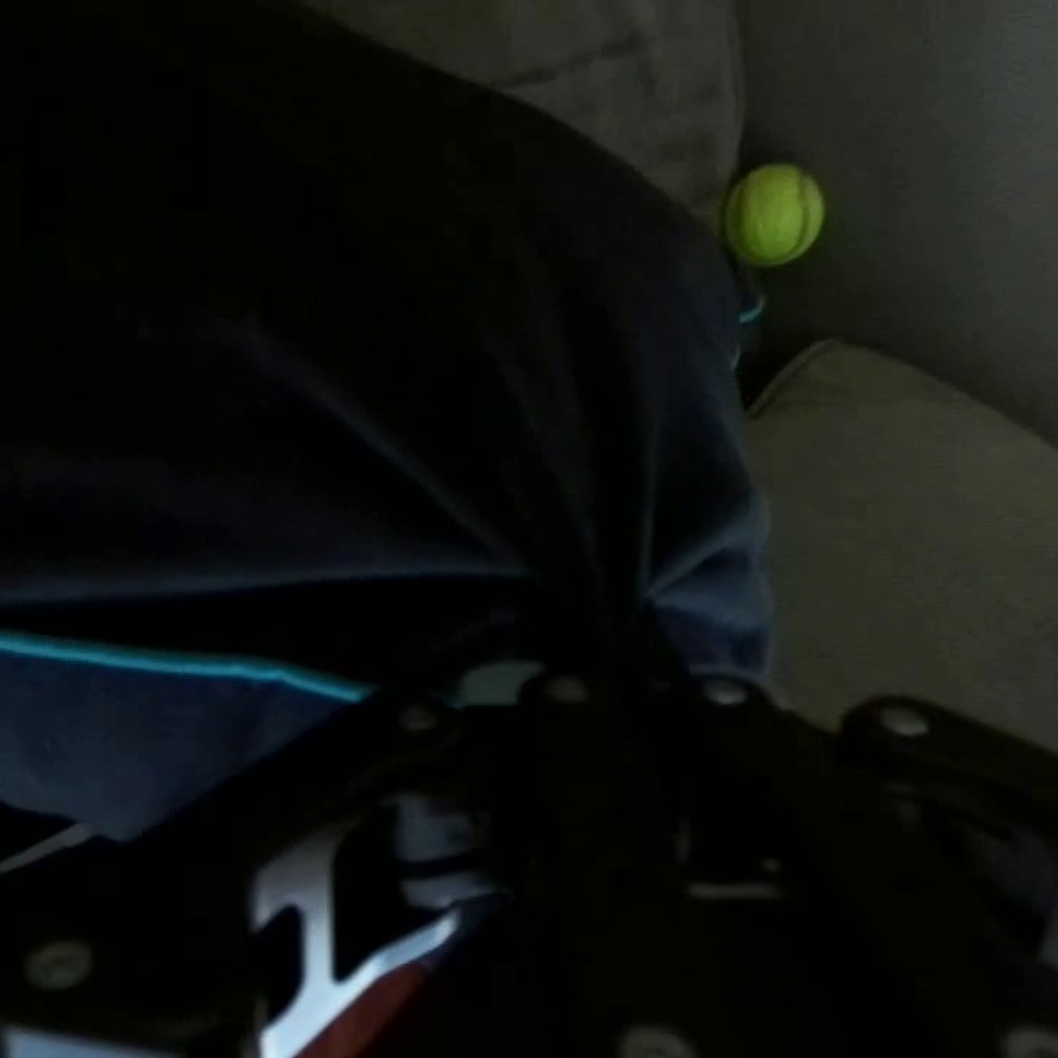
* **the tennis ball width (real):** 6 cm
